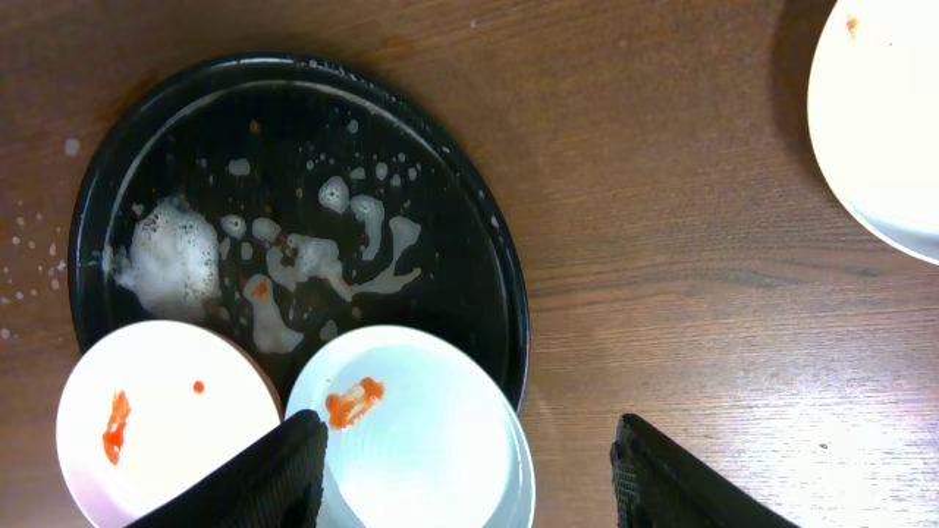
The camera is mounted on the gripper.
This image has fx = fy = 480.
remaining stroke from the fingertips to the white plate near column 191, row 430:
8.6 inches
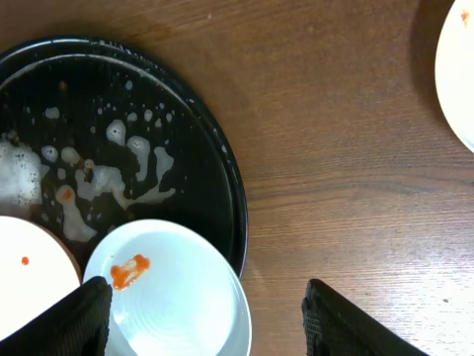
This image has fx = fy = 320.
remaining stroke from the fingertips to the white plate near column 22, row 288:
8.6 inches
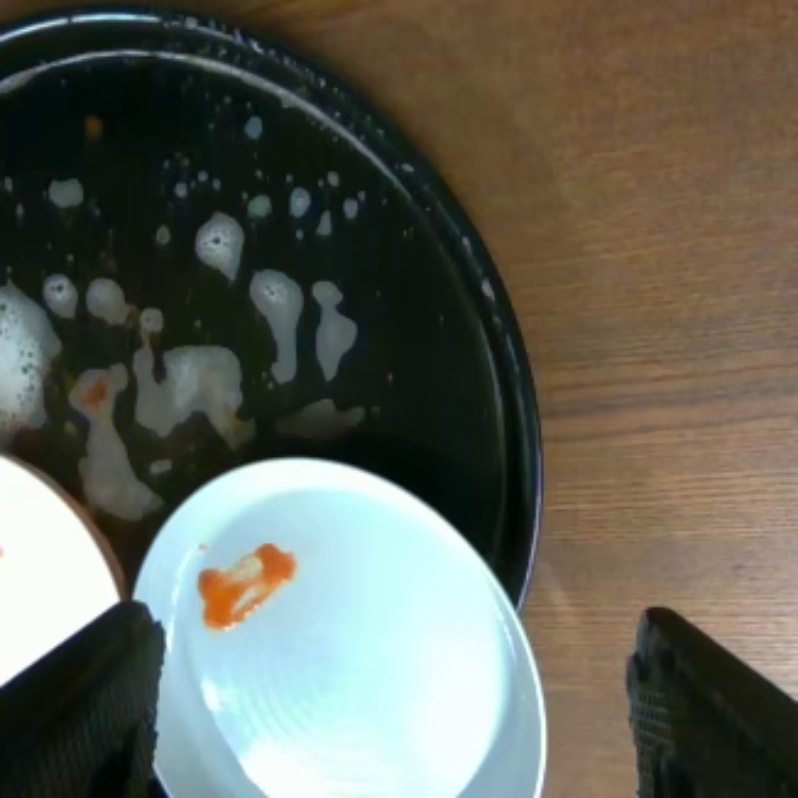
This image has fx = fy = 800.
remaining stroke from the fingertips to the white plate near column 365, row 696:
6.8 inches
